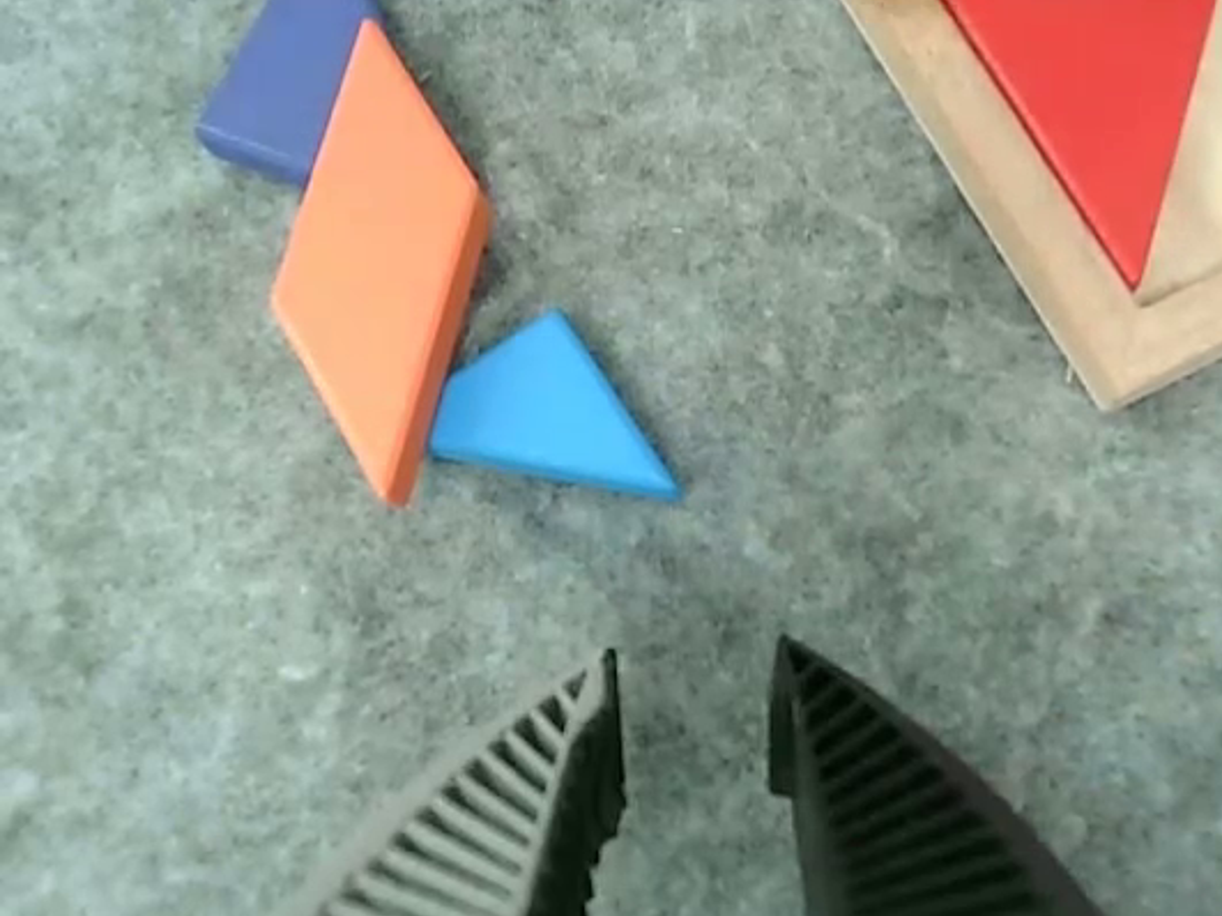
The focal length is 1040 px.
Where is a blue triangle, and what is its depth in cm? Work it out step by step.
Pixel: (546, 408)
Edge pixels: (552, 480), (578, 337)
Apparent size = √((578 - 552)² + (480 - 337)²) = 145 px
Physical size ≈ 2.1 cm
Distance from the camera = focal length × physical size / apparent size = 1040 × 2.1 / 145 = 15.1 cm
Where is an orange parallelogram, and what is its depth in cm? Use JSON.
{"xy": [380, 254], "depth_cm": 14.7}
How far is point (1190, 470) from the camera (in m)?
0.154
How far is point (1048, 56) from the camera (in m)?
0.160
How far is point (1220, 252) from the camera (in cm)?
15.9
